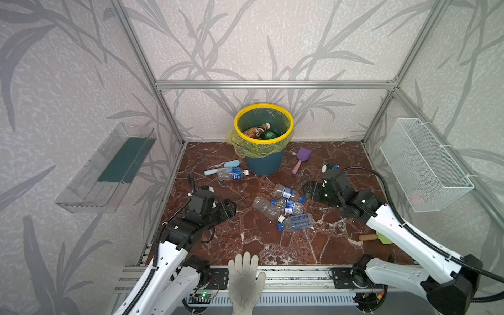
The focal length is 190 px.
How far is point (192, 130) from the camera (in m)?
1.226
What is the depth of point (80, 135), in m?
0.600
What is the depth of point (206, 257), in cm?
80.4
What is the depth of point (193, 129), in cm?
121.6
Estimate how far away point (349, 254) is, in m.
0.813
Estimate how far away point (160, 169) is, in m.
1.052
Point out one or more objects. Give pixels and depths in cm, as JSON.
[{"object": "clear ribbed bottle white cap", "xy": [272, 211], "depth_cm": 87.7}, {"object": "brown tea bottle", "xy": [253, 132], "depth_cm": 97.8}, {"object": "green soda bottle", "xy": [265, 135], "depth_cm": 103.1}, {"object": "aluminium base rail", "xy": [214, 278], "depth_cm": 74.4}, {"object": "teal bin with yellow rim", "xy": [271, 165], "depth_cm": 111.3}, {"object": "clear plastic shelf tray", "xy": [101, 185], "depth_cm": 64.5}]
